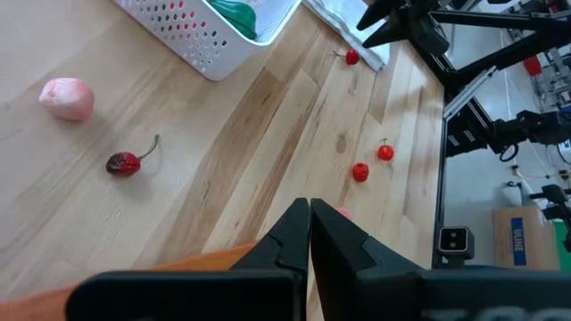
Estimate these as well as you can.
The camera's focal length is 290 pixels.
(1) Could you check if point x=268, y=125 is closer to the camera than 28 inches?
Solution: Yes
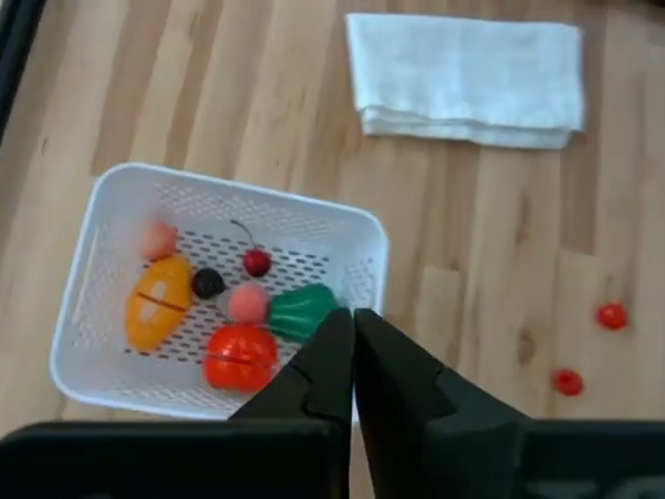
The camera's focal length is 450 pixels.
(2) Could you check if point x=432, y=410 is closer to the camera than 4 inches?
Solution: Yes
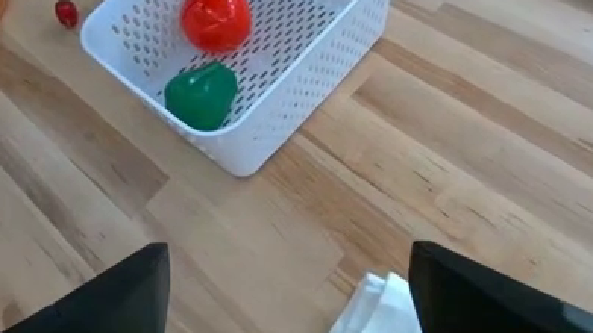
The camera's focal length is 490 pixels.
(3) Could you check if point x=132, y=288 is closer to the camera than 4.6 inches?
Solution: Yes
